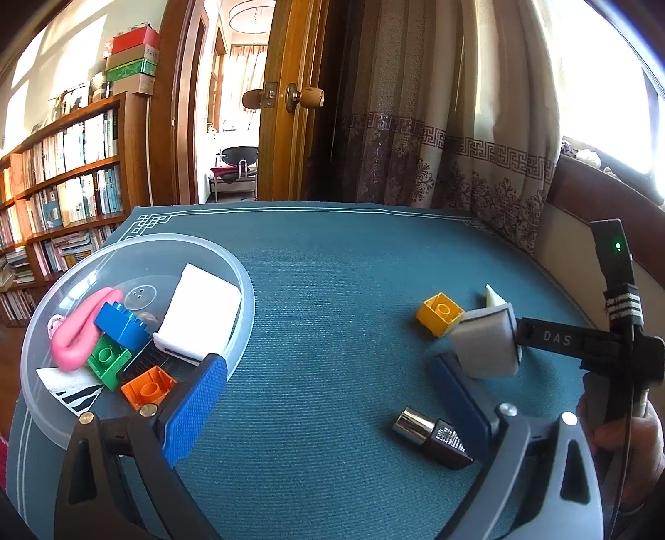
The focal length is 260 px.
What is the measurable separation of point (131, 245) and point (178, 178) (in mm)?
1036

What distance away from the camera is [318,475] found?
0.113m

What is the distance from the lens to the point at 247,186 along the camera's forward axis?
114.95 inches

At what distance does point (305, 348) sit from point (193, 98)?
7.597 feet

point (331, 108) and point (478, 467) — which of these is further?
point (331, 108)

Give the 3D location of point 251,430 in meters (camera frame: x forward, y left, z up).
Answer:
(0.130, 0.046, -0.088)

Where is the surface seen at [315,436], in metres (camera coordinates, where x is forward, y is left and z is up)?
(0.133, 0.007, -0.092)

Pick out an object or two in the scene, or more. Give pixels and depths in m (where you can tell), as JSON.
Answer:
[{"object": "green brick", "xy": [106, 357]}, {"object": "orange brick", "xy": [148, 389], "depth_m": 0.112}, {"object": "chrome-and-black plug", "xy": [432, 436], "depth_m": 0.121}, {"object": "clear round dish", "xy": [245, 291]}, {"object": "blue brick", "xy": [121, 324], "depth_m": 0.124}, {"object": "white box", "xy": [204, 316], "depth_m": 0.144}]

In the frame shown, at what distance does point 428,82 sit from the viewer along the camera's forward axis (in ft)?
1.447

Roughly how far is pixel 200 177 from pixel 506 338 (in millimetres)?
2774

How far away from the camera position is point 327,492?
0.105 meters

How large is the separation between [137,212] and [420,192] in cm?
62.4

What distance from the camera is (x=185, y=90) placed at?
2.702ft

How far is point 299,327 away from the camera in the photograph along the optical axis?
0.205 meters

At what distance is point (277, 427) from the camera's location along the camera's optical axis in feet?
0.444

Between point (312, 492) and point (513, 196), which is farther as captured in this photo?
point (513, 196)

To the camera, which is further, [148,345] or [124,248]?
[124,248]

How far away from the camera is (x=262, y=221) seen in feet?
1.216
